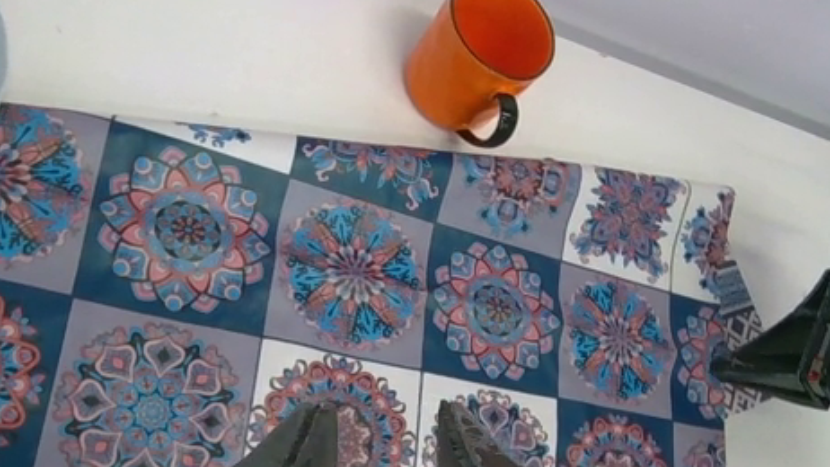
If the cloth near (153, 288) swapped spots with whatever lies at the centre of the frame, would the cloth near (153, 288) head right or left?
Right.
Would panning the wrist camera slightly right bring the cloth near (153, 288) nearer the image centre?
No.
